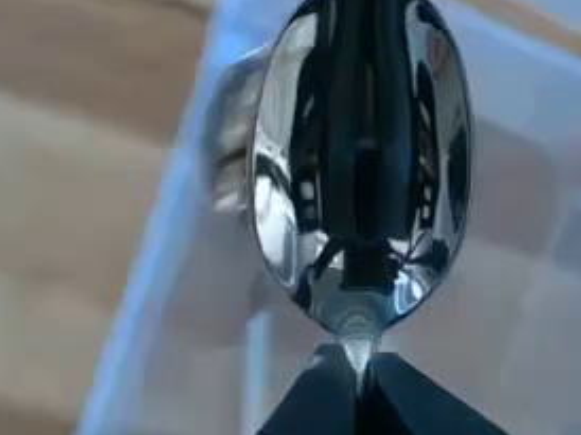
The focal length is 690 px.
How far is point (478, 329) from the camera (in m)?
0.235
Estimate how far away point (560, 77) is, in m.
0.230
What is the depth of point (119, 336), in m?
0.214
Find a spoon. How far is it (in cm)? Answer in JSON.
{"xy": [359, 153], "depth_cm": 10.3}
